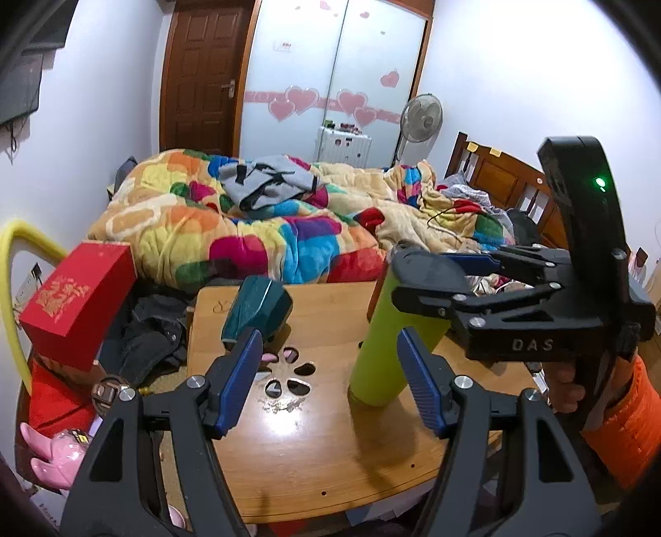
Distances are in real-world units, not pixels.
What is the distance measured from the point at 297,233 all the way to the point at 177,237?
0.940 feet

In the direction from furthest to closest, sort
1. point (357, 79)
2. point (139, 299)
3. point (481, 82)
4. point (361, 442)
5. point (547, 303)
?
point (357, 79), point (481, 82), point (139, 299), point (361, 442), point (547, 303)

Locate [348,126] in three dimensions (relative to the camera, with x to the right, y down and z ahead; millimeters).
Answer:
(140, -1078, 1739)

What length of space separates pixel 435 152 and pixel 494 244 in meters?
1.38

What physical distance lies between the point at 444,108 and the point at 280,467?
2318mm

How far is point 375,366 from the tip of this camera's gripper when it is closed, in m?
0.11

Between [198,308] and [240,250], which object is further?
[240,250]

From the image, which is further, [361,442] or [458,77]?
[458,77]

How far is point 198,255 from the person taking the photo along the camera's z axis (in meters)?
0.50

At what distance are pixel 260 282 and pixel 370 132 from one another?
7.441 feet

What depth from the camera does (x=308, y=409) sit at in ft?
0.82

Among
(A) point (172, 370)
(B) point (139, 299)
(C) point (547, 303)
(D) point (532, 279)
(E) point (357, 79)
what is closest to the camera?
(C) point (547, 303)

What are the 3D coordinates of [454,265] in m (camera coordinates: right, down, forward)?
(0.100, -0.001, 0.189)

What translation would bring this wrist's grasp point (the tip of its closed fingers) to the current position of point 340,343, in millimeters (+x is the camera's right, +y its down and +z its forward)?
(14, 70, 209)

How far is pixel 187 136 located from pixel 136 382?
265.2 centimetres

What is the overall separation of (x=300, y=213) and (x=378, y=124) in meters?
1.86

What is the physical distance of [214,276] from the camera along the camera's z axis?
0.52m

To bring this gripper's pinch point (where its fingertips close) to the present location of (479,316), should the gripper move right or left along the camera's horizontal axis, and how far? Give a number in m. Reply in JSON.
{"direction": "right", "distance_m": 0.076}

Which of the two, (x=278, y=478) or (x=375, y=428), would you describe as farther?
(x=375, y=428)

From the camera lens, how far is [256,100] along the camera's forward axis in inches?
67.08

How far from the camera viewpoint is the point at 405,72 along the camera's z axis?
179.1cm

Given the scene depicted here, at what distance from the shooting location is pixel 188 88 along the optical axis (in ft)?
5.90

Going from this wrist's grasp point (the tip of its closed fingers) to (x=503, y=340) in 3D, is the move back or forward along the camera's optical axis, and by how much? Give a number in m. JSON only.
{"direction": "back", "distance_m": 0.037}

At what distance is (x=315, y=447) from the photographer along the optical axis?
21.5 centimetres

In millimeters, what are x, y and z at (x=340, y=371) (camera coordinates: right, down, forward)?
(12, 131, 301)

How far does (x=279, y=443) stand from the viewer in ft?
0.70

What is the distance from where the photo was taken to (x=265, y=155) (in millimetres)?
2031
